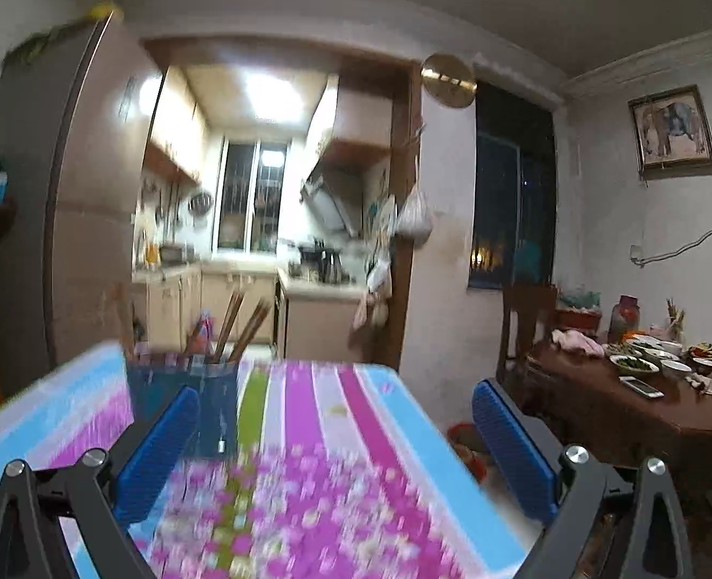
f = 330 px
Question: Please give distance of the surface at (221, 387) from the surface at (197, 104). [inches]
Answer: Estimated: 123.9 in.

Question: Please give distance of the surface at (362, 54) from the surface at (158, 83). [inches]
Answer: Estimated: 41.8 in.

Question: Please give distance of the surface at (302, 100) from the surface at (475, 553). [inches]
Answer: Estimated: 123.9 in.

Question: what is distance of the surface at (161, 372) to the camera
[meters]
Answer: That's 0.336 m.

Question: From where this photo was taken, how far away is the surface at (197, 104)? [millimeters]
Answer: The camera is 2521 mm from the surface at (197, 104).

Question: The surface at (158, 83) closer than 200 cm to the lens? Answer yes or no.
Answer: yes

